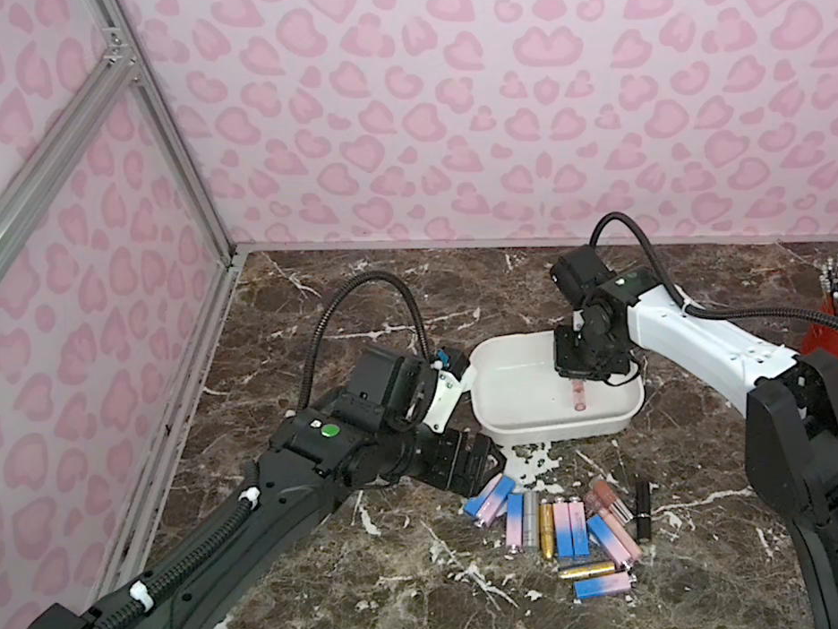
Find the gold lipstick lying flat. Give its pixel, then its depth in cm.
(595, 568), 85.3 cm
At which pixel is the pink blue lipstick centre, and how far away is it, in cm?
(571, 538), 87.6 cm
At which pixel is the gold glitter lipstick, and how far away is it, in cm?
(546, 506), 90.9 cm
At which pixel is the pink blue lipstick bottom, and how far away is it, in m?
(616, 583), 0.840 m
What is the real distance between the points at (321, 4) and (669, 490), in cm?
83.6
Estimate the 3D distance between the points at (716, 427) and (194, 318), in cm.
90.7
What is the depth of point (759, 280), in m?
1.19
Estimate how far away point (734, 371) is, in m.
0.61
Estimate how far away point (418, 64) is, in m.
1.00
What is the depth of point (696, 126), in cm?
109.5
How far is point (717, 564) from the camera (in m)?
0.87
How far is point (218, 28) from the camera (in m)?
0.96
